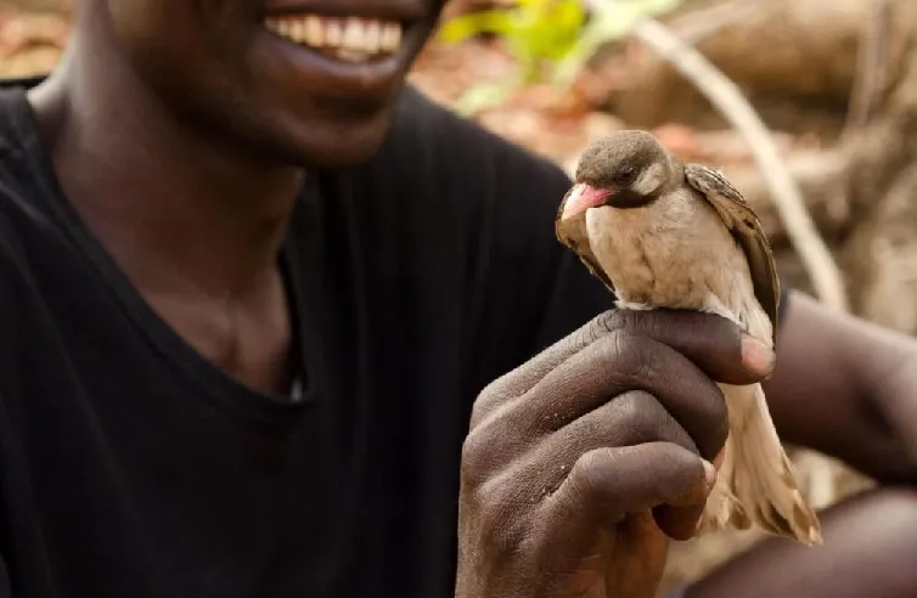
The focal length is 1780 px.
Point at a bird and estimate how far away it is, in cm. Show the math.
Pixel: (704, 272)
Edge pixels: (620, 130), (803, 542)
Size in pixels = sqrt((803 - 620)^2 + (542 - 130)^2) = 451 px
Physical size: about 15.5 cm
Depth = focal length * physical size / size in pixels = 1780 * 15.5 / 451 = 61.2 cm
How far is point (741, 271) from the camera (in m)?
0.625
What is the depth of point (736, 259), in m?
0.624
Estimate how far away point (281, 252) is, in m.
0.792
